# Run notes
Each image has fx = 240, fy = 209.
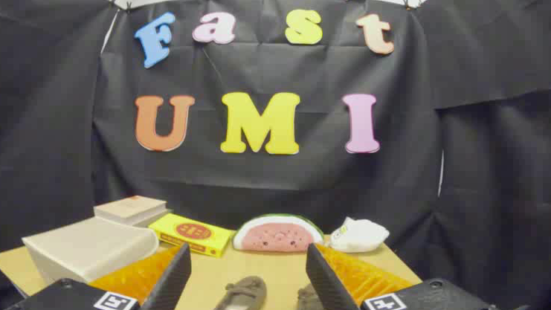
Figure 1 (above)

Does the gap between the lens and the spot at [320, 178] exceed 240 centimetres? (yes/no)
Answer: no
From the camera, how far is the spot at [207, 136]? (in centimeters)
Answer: about 108.4 centimetres
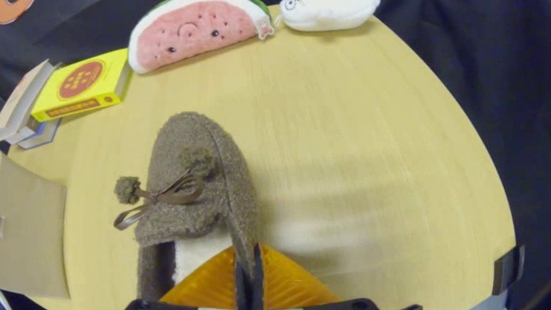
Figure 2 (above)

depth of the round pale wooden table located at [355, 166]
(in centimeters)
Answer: about 27.2 centimetres
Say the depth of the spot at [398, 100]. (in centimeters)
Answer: about 30.9 centimetres
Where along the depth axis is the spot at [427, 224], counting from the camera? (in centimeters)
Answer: about 21.5 centimetres
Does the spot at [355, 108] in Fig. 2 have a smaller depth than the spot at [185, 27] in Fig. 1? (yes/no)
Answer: yes
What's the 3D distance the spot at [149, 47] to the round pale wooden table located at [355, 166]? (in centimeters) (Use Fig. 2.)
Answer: about 43.3 centimetres
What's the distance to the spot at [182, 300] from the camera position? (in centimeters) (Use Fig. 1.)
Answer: about 41.2 centimetres
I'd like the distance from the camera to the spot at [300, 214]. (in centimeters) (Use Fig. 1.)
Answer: about 108.6 centimetres
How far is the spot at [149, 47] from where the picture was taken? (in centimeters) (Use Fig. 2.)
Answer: about 37.4 centimetres
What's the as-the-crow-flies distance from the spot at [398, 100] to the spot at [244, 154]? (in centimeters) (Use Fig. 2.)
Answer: about 23.8 centimetres
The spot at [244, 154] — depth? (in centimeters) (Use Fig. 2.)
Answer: about 30.7 centimetres
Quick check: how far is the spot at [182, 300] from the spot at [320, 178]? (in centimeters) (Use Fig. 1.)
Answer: about 82.5 centimetres
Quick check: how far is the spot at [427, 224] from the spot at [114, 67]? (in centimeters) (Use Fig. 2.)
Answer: about 64.7 centimetres
